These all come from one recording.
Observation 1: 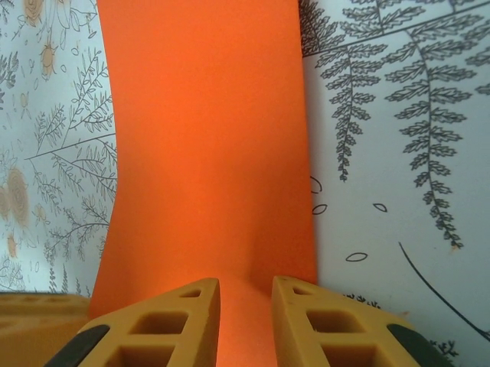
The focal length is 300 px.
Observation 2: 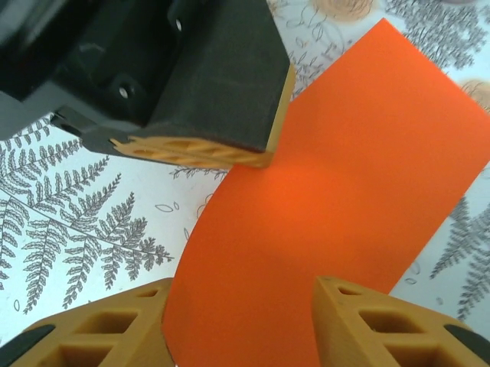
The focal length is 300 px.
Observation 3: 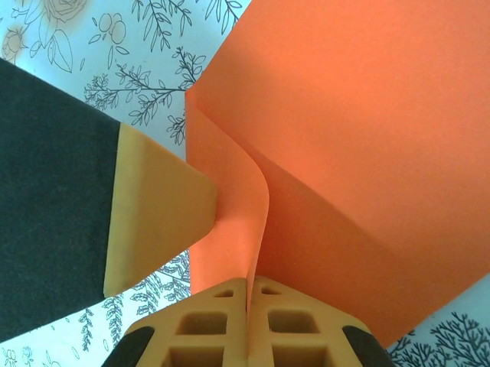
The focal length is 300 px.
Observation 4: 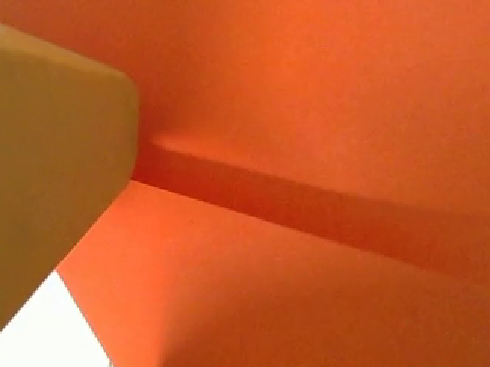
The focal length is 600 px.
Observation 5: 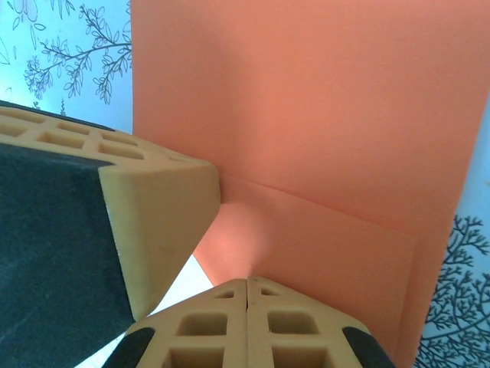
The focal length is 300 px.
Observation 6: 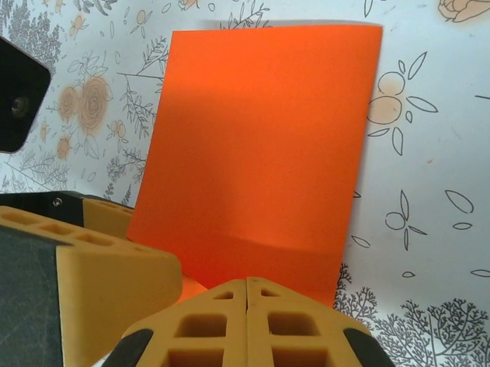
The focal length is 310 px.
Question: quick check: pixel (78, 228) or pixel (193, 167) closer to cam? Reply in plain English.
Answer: In the comparison between pixel (78, 228) and pixel (193, 167), the closer to the camera is pixel (78, 228).

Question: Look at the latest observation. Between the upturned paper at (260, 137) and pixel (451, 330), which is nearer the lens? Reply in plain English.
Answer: Out of pixel (451, 330) and the upturned paper at (260, 137), closest to the camera is pixel (451, 330).

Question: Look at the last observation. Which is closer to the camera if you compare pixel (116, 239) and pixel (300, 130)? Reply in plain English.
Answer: Measured from the camera, the closer of pixel (116, 239) and pixel (300, 130) is pixel (116, 239).

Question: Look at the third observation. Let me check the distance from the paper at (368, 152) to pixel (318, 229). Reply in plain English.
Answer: The distance from the paper at (368, 152) to pixel (318, 229) is 0.025 m.

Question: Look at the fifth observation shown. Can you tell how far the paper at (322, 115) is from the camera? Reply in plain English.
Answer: The photo places the paper at (322, 115) at a depth of 0.072 m.

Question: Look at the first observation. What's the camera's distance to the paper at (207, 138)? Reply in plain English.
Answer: The depth of the paper at (207, 138) is 0.103 m.

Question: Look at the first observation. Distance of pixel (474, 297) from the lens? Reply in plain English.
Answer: The estimated depth of pixel (474, 297) from the camera is 0.064 m.

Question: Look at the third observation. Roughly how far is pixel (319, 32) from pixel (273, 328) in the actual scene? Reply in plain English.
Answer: A straight line from pixel (319, 32) to pixel (273, 328) would be 0.081 m long.

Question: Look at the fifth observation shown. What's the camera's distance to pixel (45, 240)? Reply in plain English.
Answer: Seen from the camera, pixel (45, 240) lies at a depth of 0.052 m.

